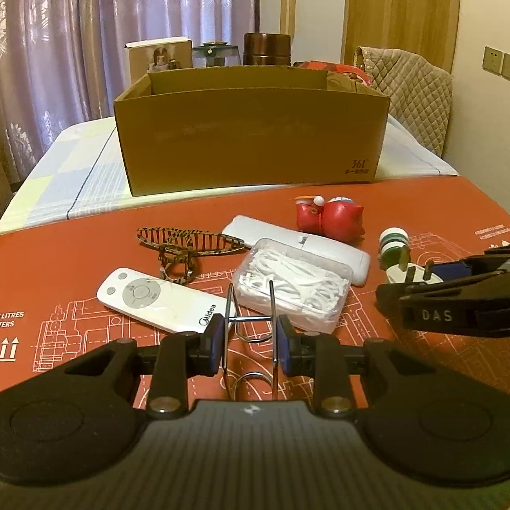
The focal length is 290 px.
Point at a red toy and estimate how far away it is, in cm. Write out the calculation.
Pixel: (336, 218)
Opposite edges: (296, 217), (361, 221)
Apparent span = √((361 − 296)² + (221 − 217)²) = 65 px
True span ≈ 6.4 cm
Depth = focal length × true span / apparent span = 290 × 6.4 / 65 = 28.6 cm
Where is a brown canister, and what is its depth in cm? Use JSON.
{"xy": [262, 48], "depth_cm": 52.8}
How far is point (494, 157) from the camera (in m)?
0.686
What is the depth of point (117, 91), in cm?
120.3
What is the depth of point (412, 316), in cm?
14.9
